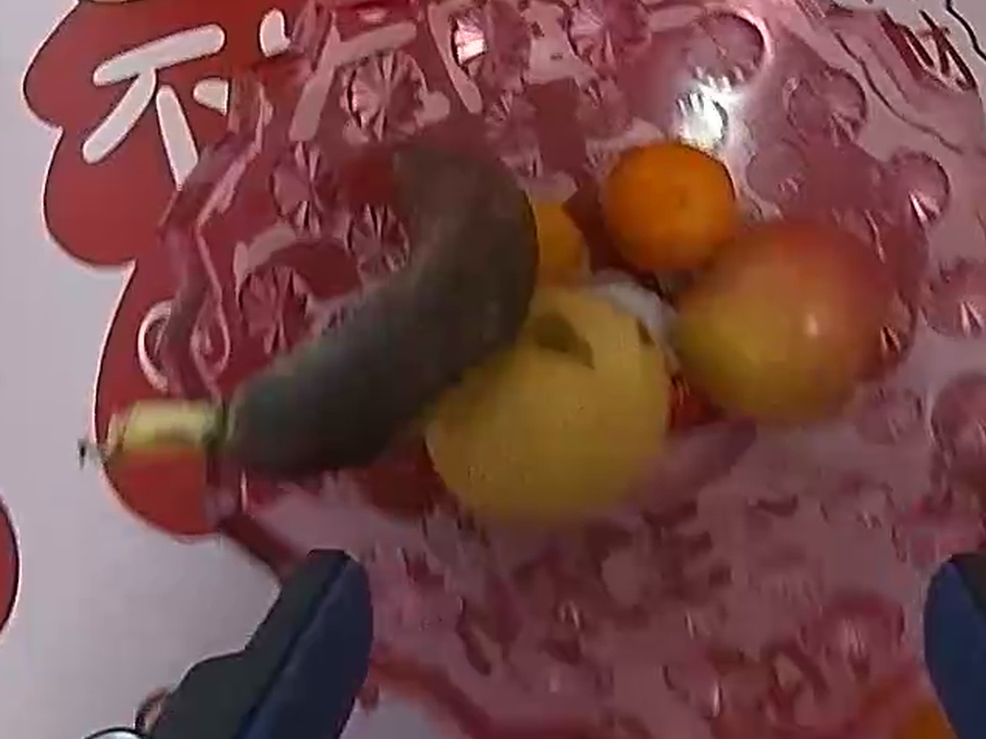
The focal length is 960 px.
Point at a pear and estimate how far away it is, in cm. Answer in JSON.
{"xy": [554, 411], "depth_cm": 23.8}
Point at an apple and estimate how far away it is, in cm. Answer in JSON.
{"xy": [783, 319], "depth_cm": 27.4}
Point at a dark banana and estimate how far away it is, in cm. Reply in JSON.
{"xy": [393, 327], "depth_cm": 21.1}
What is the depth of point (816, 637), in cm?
25.0
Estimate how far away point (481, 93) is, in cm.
31.9
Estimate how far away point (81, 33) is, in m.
0.329
